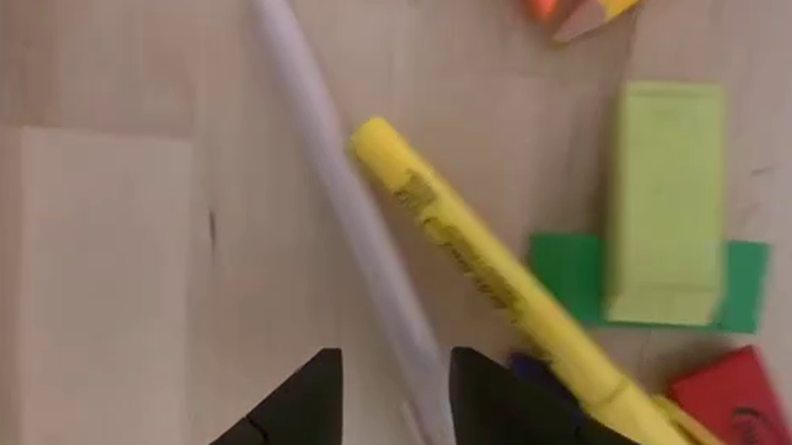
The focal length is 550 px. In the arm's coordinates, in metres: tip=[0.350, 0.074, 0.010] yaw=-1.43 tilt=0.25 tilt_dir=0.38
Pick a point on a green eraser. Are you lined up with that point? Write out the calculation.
Green eraser: pixel (667, 199)
Spot straight below the gripper: (402, 347)
Gap right in the picture ≈ 0.054 m
Gap up in the picture ≈ 0.034 m
Picture right, in the arm's axes = (cos(yaw), sin(yaw)) = (cos(-1.43), sin(-1.43)) = (0.140, -0.990)
Picture up, in the arm's axes = (-sin(yaw), cos(yaw)) = (0.990, 0.140)
Move = gap right × picture right + gap up × picture up = 0.054 × (0.140, -0.990) + 0.034 × (0.990, 0.140) = (0.041, -0.049) m
Target = tip + move = (0.350, 0.074) + (0.041, -0.049) = (0.391, 0.025) m
Distance to move = √(0.041² + (-0.049)²) = 0.064 m
Lined up (within 0.02 m)? 0.064 ≥ 0.02, so no
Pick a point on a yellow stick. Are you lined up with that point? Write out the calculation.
Yellow stick: pixel (615, 400)
Spot straight below the gripper: (402, 347)
Gap right in the picture ≈ 0.043 m
Gap up in the picture ≈ -0.007 m
Picture right, in the arm's axes = (cos(yaw), sin(yaw)) = (cos(-1.43), sin(-1.43)) = (0.140, -0.990)
Picture up, in the arm's axes = (-sin(yaw), cos(yaw)) = (0.990, 0.140)
Move = gap right × picture right + gap up × picture up = 0.043 × (0.140, -0.990) + (-0.007) × (0.990, 0.140) = (-0.001, -0.044) m
Target = tip + move = (0.350, 0.074) + (-0.001, -0.044) = (0.349, 0.030) m
Distance to move = √((-0.001)² + (-0.044)²) = 0.044 m
Lined up (within 0.02 m)? 0.044 ≥ 0.02, so no
